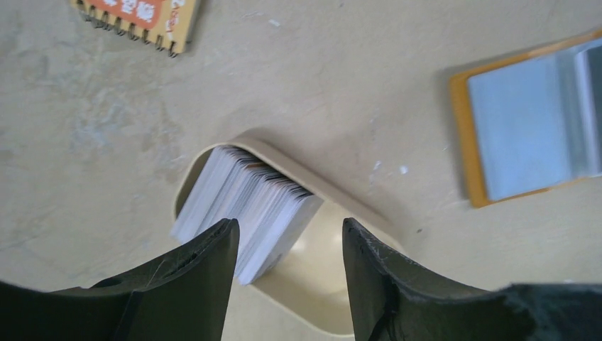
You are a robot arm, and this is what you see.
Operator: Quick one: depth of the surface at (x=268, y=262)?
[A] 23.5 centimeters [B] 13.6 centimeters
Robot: A
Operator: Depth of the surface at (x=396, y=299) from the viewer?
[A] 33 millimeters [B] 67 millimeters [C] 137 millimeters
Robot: B
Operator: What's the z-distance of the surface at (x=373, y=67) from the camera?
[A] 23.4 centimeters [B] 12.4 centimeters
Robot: A
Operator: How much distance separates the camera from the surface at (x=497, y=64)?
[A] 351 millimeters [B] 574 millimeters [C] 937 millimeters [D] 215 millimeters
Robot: D
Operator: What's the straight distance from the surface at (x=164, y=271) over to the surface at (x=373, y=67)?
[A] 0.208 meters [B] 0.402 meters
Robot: A
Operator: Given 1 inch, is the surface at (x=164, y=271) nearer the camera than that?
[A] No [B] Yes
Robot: A
